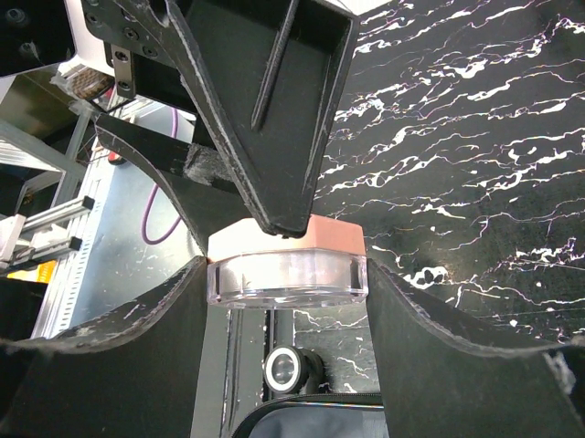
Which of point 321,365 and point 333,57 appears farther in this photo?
point 321,365

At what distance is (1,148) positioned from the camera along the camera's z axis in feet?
7.16

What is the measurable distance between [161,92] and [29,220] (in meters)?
0.99

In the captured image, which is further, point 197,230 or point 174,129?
point 174,129

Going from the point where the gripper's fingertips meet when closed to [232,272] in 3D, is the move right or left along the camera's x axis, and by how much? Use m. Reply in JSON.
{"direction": "left", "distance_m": 0.021}

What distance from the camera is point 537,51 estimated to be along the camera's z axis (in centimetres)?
48.0

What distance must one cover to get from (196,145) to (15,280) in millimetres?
859

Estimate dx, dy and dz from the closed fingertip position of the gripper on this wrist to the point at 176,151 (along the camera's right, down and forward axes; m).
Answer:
(-0.065, -0.060, 0.052)

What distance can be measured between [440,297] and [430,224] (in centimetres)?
9.4

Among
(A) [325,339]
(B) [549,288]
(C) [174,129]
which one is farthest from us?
(C) [174,129]

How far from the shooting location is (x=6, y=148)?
2.19 meters

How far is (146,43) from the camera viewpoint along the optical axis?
155mm

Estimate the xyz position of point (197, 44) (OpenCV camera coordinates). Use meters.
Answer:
(-0.032, -0.059, 0.117)

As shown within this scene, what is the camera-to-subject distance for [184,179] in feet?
0.64

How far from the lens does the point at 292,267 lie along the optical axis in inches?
4.86

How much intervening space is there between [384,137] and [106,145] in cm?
42.6

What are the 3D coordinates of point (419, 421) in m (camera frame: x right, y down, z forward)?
(0.030, 0.048, 0.085)

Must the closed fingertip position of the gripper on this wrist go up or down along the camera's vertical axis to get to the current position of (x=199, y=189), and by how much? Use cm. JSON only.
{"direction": "up", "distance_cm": 3.8}

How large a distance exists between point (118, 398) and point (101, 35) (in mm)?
154

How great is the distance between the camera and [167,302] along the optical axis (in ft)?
0.32

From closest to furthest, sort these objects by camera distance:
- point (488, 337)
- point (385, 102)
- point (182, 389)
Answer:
point (488, 337) < point (182, 389) < point (385, 102)

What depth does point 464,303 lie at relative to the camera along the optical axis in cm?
39.5

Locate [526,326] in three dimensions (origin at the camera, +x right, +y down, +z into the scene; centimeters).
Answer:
(23.4, 10.5, 36.0)

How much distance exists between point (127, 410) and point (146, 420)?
0.41 inches

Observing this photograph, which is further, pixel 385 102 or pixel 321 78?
pixel 385 102

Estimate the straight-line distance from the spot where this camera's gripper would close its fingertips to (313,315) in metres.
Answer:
0.34

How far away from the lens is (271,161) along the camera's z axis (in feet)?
0.37
